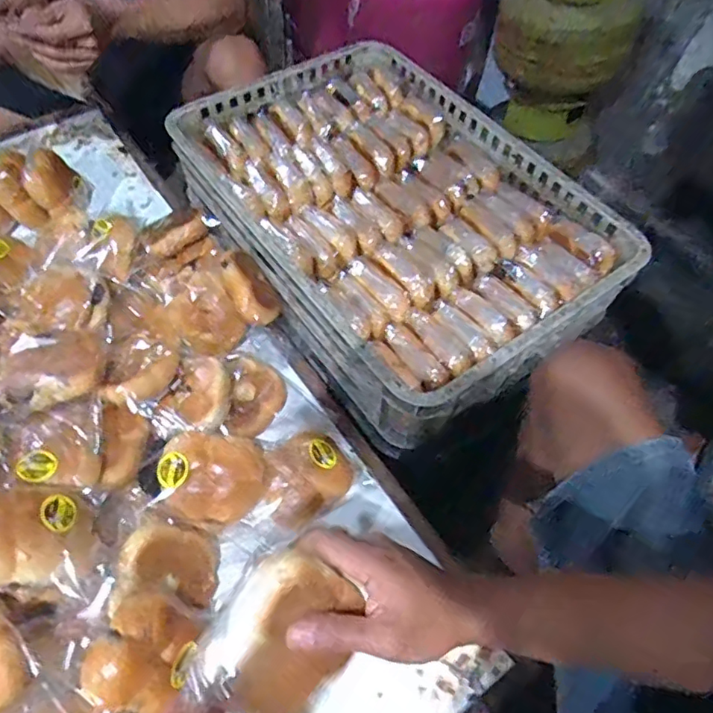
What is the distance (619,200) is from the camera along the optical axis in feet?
4.142

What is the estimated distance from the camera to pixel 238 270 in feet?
2.285

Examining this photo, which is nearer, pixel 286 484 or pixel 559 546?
pixel 559 546

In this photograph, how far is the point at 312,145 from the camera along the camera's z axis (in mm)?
819

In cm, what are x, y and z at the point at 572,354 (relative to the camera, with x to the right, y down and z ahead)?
(22.0, -0.2, 55.8)

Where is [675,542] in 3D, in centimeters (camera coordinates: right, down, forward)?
(27.6, 16.1, 47.4)

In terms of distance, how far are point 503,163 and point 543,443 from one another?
1.364ft

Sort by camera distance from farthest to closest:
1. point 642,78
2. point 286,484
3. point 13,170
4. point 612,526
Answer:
point 642,78, point 13,170, point 286,484, point 612,526

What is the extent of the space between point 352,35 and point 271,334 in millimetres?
768

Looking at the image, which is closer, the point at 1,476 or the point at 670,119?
the point at 1,476

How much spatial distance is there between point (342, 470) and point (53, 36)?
69.1 cm

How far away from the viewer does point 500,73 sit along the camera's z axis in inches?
45.48

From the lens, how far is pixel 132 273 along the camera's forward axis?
78.3cm

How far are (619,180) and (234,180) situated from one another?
0.910m

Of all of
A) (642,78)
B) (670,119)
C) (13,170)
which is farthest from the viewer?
(670,119)

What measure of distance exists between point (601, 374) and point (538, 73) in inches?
30.82

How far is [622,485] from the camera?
492 mm

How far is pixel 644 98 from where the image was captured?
98.5 centimetres

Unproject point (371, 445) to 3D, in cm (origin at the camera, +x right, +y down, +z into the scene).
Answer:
(2.0, 11.7, 71.6)

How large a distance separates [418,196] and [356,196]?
0.090 metres

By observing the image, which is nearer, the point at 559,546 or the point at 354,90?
the point at 559,546

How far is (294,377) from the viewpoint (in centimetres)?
76.9

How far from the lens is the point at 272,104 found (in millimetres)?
853
